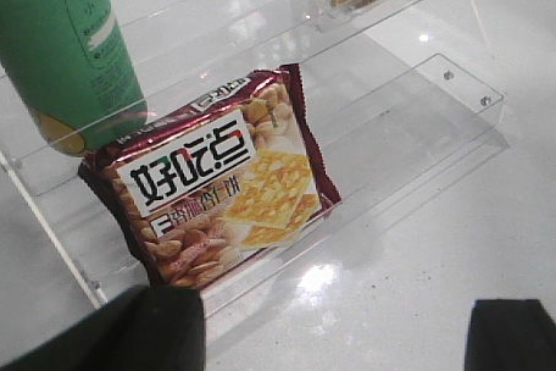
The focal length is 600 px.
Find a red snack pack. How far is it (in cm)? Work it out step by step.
Location: (222, 180)
Edge pixels: (123, 233), (311, 135)
Apparent size = sqrt((311 - 123)^2 + (233 - 135)^2) = 212 px
Real size: about 13.5 cm
Distance from the camera = focal length * real size / apparent size = 600 * 13.5 / 212 = 38.2 cm
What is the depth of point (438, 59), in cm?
57.7
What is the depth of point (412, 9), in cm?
63.0
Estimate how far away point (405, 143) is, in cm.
50.9
